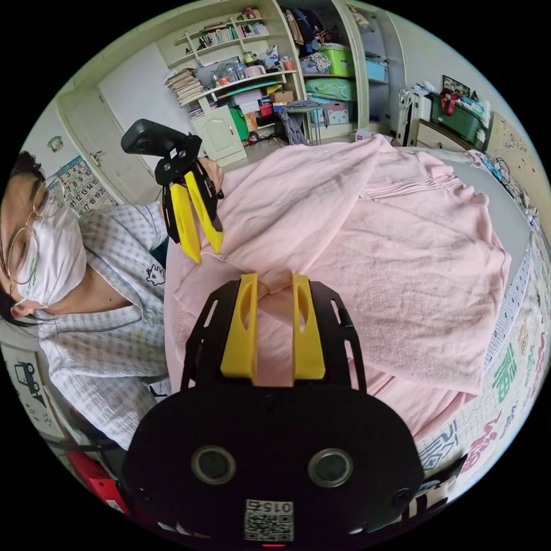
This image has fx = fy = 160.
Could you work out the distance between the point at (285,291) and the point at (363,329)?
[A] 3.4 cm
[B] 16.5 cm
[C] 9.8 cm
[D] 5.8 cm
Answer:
C
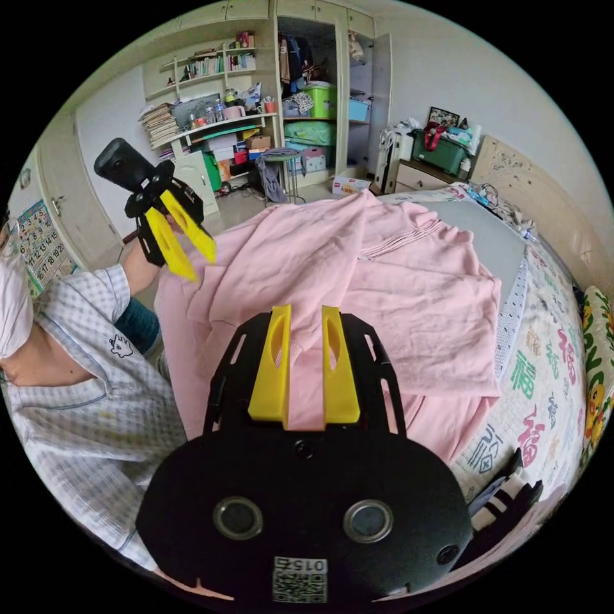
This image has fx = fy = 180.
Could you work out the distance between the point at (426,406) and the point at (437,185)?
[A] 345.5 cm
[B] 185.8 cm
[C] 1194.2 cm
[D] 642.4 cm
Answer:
B
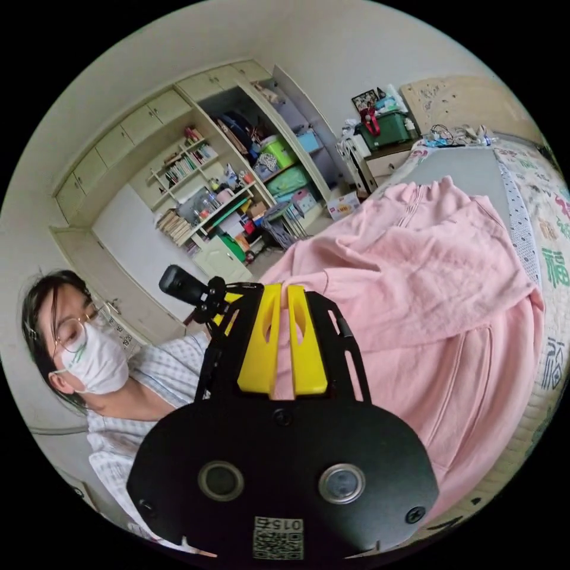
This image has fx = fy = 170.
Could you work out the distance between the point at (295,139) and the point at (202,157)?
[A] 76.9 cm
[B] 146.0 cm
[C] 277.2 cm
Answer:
B
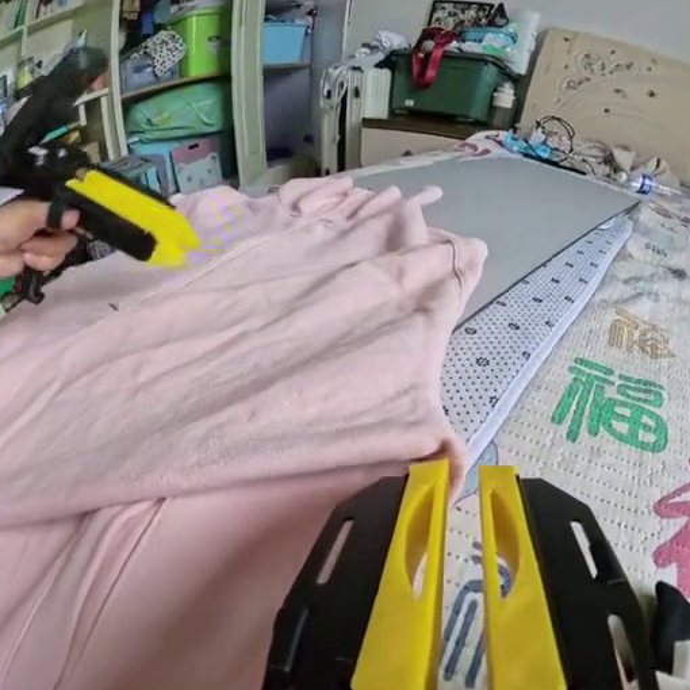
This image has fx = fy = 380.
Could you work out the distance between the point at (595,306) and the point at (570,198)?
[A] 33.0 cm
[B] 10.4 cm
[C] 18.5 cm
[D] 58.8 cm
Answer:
D
